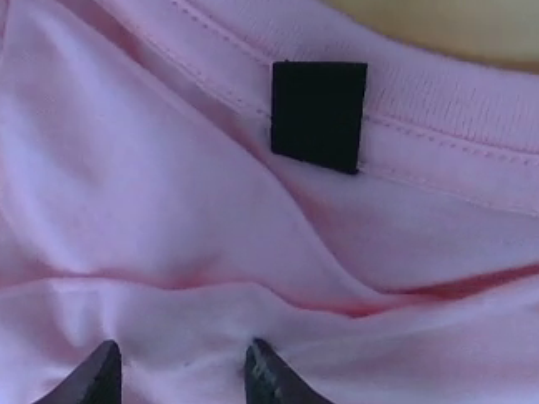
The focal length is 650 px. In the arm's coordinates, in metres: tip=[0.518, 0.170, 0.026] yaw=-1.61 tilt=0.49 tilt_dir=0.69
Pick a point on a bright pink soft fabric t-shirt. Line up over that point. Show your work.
Bright pink soft fabric t-shirt: at (27, 59)
Spot straight below the gripper: (184, 359)
Gap right in the picture: about -0.032 m
Gap up in the picture: about 0.066 m
Picture right, in the arm's axes = (cos(yaw), sin(yaw)) = (cos(-1.61), sin(-1.61)) = (-0.039, -0.999)
Picture up, in the arm's axes = (-sin(yaw), cos(yaw)) = (0.999, -0.039)
Move = gap right * picture right + gap up * picture up = -0.032 * (-0.039, -0.999) + 0.066 * (0.999, -0.039) = (0.067, 0.029) m
New position = tip + move = (0.518, 0.170) + (0.067, 0.029) = (0.585, 0.199) m
Distance to move = sqrt(0.067^2 + 0.029^2) = 0.073 m
Already lined up (within 0.02 m)? 0.073 >= 0.02, so no
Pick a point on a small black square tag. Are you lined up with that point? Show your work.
Small black square tag: at (316, 100)
Spot straight below the gripper: (184, 359)
Gap right in the picture: about 0.026 m
Gap up in the picture: about 0.061 m
Picture right, in the arm's axes = (cos(yaw), sin(yaw)) = (cos(-1.61), sin(-1.61)) = (-0.039, -0.999)
Picture up, in the arm's axes = (-sin(yaw), cos(yaw)) = (0.999, -0.039)
Move = gap right * picture right + gap up * picture up = 0.026 * (-0.039, -0.999) + 0.061 * (0.999, -0.039) = (0.060, -0.028) m
New position = tip + move = (0.518, 0.170) + (0.060, -0.028) = (0.578, 0.142) m
Distance to move = sqrt(0.060^2 + (-0.028)^2) = 0.066 m
Lined up (within 0.02 m)? 0.066 >= 0.02, so no
